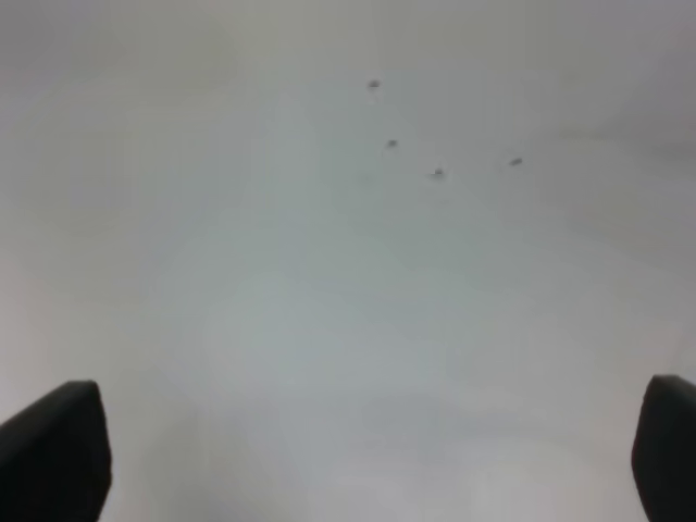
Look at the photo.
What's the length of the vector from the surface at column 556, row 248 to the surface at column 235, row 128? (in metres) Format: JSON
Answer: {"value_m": 0.141}
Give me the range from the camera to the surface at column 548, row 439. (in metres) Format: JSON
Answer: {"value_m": 0.275}
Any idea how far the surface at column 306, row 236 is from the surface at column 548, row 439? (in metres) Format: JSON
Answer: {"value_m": 0.131}
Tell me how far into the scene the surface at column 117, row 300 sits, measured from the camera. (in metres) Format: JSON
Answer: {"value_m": 0.297}
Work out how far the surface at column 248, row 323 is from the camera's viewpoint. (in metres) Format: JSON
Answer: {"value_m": 0.291}
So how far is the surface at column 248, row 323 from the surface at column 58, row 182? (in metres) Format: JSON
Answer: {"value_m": 0.104}
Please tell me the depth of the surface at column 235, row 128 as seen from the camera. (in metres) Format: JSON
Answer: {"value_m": 0.278}
